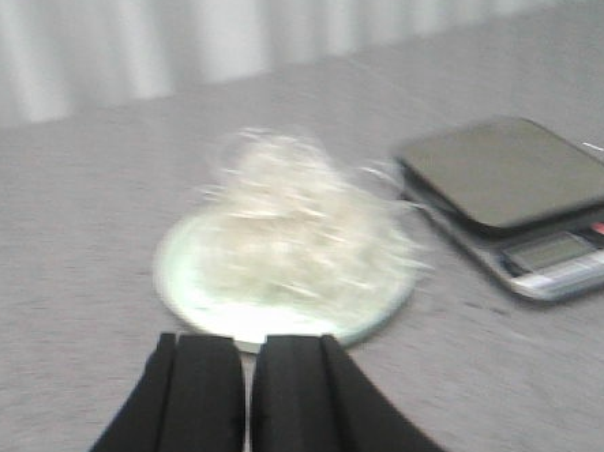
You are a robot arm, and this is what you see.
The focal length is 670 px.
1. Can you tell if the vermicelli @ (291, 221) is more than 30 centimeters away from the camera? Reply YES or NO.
YES.
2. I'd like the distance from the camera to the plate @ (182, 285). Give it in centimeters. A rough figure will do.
48
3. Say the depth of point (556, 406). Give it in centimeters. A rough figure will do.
39
